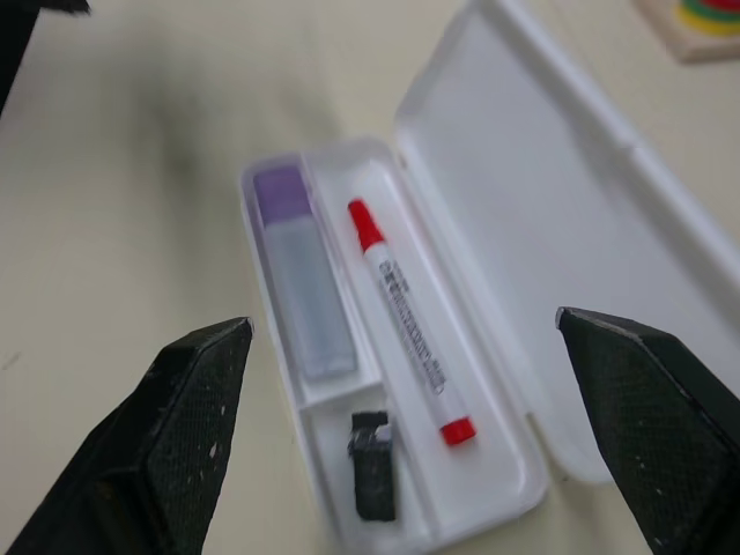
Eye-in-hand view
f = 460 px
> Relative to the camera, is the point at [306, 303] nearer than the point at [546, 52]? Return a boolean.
False
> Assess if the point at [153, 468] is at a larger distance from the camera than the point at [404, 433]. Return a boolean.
False
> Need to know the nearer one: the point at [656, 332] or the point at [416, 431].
Should be the point at [656, 332].
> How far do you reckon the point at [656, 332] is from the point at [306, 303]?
It's about 16.3 cm.
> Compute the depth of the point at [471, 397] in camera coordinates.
20.0 cm, roughly.
